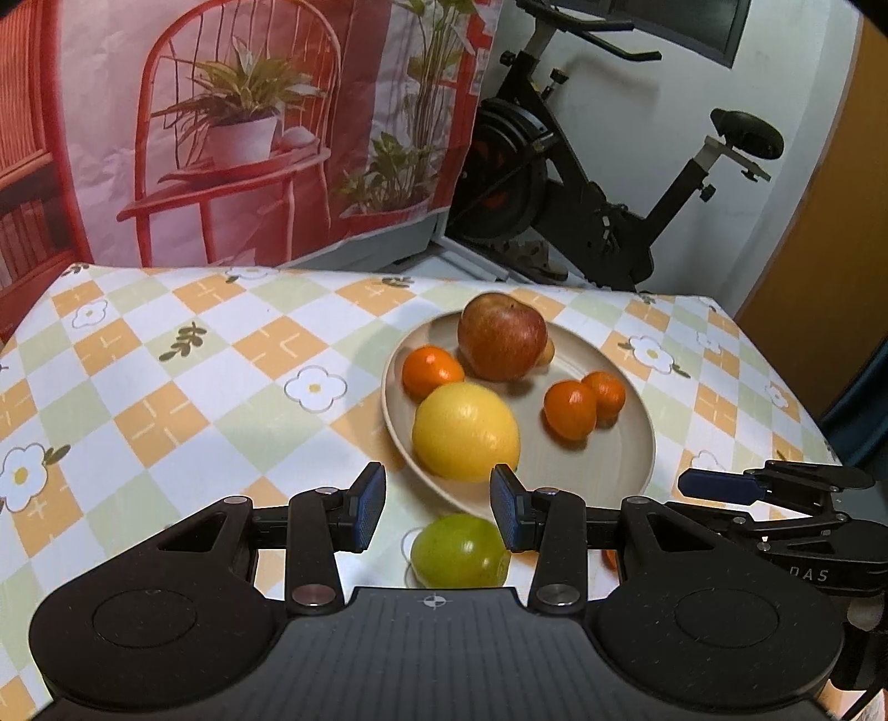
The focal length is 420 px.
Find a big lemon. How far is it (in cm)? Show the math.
Pixel: (464, 429)
Edge pixels: (412, 432), (518, 432)
Size in pixels = 518 - 412 = 106 px
Real size ~ 5.9 cm
Distance = focal length * real size / size in pixels = 420 * 5.9 / 106 = 23.4 cm
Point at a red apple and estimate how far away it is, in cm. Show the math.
Pixel: (500, 334)
Edge pixels: (460, 318), (537, 359)
Size in pixels = sqrt((537 - 460)**2 + (359 - 318)**2) = 87 px
Real size ~ 6.0 cm
Distance = focal length * real size / size in pixels = 420 * 6.0 / 87 = 29.0 cm
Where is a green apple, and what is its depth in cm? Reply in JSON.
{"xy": [458, 552], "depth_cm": 17.5}
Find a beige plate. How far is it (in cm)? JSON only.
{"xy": [605, 469], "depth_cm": 26.7}
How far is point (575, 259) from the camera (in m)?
1.203
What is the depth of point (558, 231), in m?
1.186
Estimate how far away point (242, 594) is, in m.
0.055
